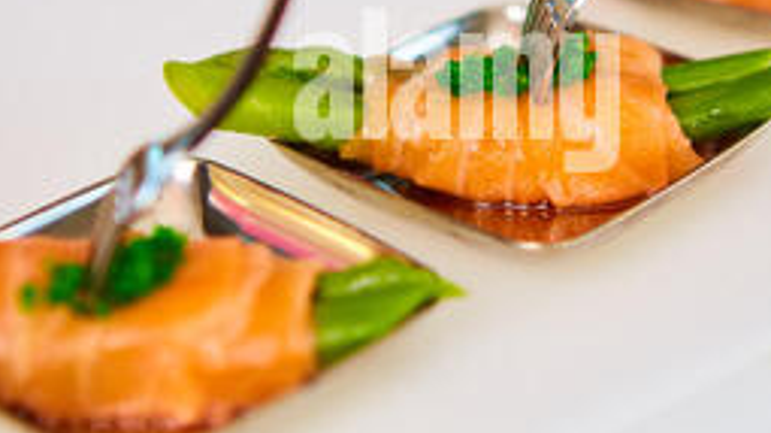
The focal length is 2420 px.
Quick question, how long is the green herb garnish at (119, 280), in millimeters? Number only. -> 28
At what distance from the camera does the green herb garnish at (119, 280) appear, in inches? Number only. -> 15.2
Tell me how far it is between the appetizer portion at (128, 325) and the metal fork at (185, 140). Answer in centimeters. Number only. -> 3.0
